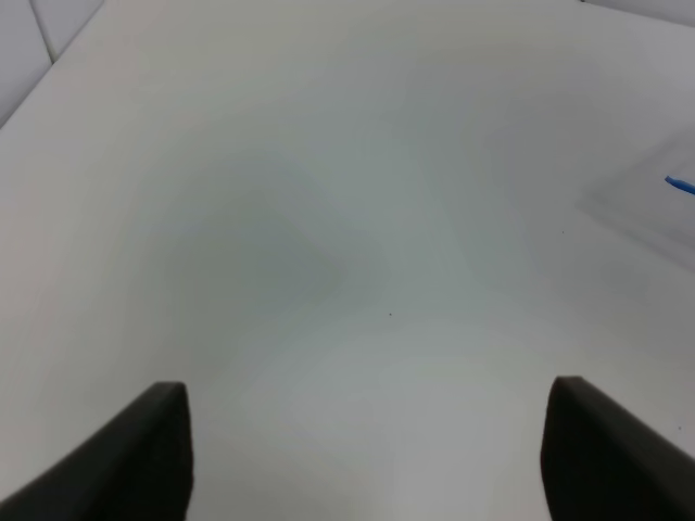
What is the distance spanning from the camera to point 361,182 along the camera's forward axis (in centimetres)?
47.2

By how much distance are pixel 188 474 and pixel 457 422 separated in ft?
0.85

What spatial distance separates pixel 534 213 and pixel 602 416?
1.245 feet

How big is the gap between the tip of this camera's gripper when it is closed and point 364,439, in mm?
235

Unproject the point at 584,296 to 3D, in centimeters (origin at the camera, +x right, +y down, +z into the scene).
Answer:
(14.8, 2.1, 42.3)

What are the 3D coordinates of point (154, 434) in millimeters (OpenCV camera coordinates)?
(-30, 26, 102)

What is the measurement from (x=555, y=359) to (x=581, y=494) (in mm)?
297

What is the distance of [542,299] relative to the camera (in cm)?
41.9

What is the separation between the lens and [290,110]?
1.693ft

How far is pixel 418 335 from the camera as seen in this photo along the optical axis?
1.292 ft

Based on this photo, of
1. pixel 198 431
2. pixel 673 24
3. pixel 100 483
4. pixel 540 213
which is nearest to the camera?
pixel 100 483

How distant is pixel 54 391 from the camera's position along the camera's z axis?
13.93 inches

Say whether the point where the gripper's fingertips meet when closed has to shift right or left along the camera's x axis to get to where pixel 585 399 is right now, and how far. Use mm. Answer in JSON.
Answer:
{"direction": "right", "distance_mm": 35}

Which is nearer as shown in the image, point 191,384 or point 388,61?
point 191,384

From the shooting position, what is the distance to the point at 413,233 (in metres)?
0.45

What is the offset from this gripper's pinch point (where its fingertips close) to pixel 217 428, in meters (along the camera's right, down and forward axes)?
(-0.075, 0.056, 0.224)

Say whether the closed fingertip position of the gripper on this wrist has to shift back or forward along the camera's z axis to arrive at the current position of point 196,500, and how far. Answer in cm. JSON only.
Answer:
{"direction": "forward", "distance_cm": 20.0}

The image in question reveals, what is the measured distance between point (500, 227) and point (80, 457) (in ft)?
1.29

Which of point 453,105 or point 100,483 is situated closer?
point 100,483

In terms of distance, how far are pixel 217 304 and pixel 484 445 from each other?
0.17 meters

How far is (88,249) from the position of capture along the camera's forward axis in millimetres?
415

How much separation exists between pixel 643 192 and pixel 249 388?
32.3 cm

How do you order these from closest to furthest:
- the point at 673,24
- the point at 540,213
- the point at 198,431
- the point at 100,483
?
the point at 100,483
the point at 198,431
the point at 540,213
the point at 673,24

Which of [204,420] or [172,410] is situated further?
[204,420]

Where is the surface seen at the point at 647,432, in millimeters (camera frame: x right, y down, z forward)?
(43, 25, 97)

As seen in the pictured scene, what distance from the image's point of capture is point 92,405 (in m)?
0.35

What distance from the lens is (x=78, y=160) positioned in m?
0.46
